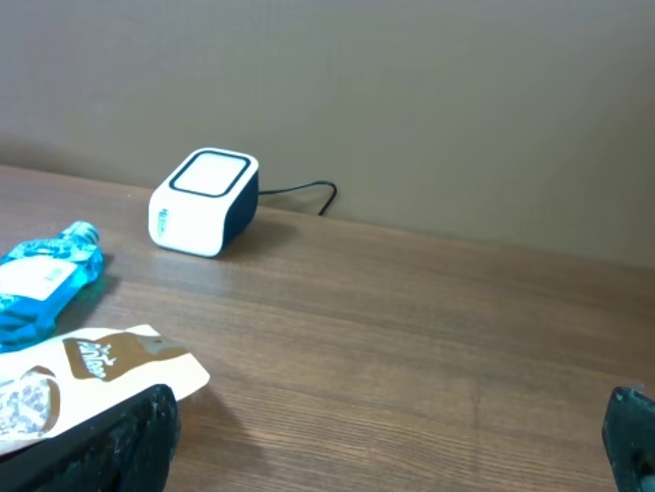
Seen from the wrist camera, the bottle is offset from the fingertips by 28 cm left.
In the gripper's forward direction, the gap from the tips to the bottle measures 21 cm.
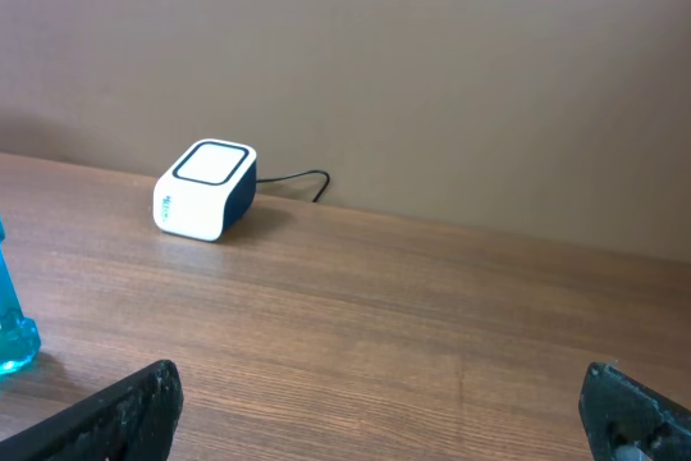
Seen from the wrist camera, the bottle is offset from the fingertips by 26 cm left.
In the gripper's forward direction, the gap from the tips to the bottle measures 15 cm.
